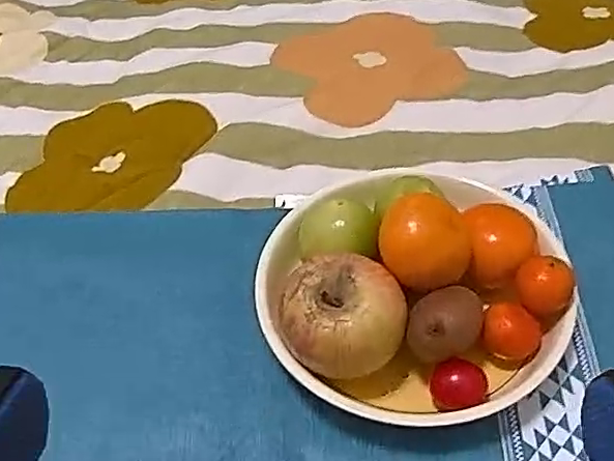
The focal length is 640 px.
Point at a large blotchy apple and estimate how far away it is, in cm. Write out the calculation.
Location: (342, 314)
Edges: (298, 262), (386, 367)
Size in pixels = sqrt((386 - 298)^2 + (367 - 262)^2) = 137 px
Physical size ≈ 7.6 cm
Depth = focal length * physical size / size in pixels = 640 * 7.6 / 137 = 35.5 cm
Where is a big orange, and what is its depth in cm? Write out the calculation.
Location: (422, 238)
Edges: (410, 193), (435, 289)
Size in pixels = sqrt((435 - 410)^2 + (289 - 193)^2) = 99 px
Physical size ≈ 5.7 cm
Depth = focal length * physical size / size in pixels = 640 * 5.7 / 99 = 36.8 cm
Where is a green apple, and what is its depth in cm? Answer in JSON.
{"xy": [339, 227], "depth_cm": 39.3}
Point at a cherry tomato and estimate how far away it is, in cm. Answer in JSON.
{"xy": [457, 384], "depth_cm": 33.2}
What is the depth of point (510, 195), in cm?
42.8
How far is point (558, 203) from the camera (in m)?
0.460
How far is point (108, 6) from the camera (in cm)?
114.3
